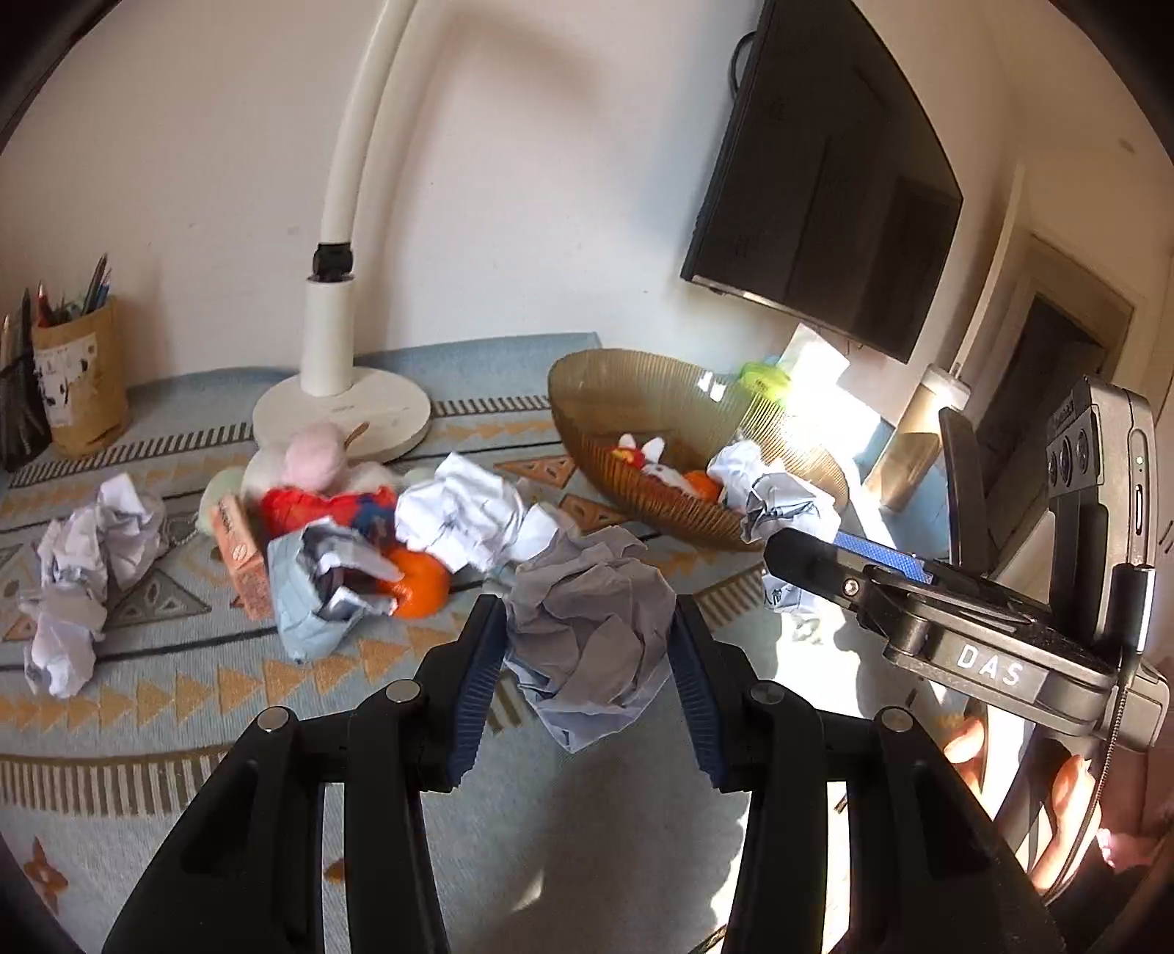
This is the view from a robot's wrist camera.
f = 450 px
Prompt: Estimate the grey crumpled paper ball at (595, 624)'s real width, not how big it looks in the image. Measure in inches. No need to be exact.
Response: 2 in or so.

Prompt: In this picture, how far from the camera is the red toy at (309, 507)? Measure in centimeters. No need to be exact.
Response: Close to 21 cm.

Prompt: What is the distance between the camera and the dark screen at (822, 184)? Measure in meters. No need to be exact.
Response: It's about 0.45 m away.

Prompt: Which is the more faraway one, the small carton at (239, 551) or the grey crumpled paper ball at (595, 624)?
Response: That's the small carton.

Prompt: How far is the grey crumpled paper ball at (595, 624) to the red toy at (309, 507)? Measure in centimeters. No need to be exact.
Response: Best guess: 18 cm.

